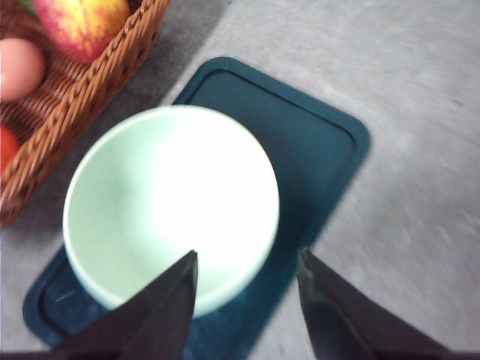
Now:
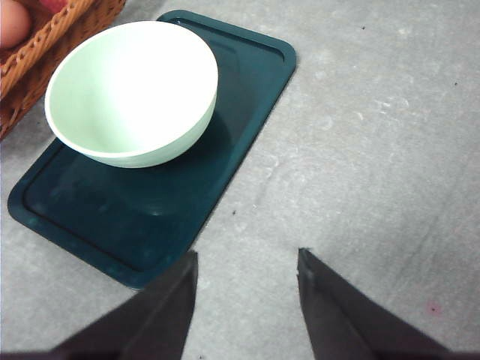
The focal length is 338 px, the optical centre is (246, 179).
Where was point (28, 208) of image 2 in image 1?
[46, 317]
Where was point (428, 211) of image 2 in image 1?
out of view
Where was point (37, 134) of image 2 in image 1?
[55, 214]
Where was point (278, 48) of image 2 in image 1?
[347, 127]
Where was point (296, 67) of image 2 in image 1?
[368, 153]
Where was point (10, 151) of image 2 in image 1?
[26, 234]
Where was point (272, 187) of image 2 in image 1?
hidden
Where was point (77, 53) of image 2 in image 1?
[104, 148]
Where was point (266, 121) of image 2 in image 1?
[327, 228]
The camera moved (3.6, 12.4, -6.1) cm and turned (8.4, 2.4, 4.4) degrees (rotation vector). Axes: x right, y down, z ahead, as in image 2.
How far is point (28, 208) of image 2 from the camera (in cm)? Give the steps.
In image 1: (46, 317)
Lens distortion: small
Corrected for the turn = (46, 317) rotated by (-8.4, -2.4, -4.4) degrees = (24, 402)
Disparity in y = 402 - 208 = 194 px
Pixels from centre = 402 - 179 = 223 px
Depth = (focal length × move down - pixels from centre × move ahead) / disparity = (338 × 12.4 - 223 × (-6.1)) / 194 = (4191.2 - (-1360.3)) / 194 = 5551.5 / 194 = 28.6 cm
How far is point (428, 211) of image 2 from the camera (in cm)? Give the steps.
In image 1: out of view, so can't triangulate
Estimated depth ≈ 26.6 cm
